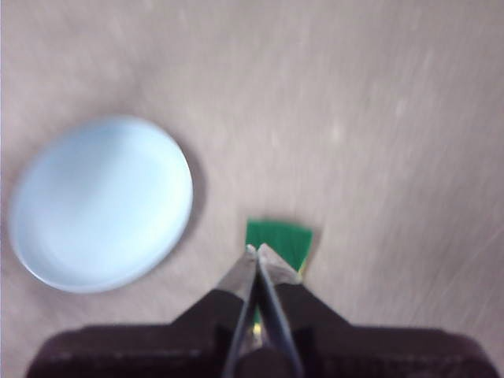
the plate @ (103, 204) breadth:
20cm.
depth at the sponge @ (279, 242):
35cm.
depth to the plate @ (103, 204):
41cm.
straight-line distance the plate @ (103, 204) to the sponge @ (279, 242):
21cm.
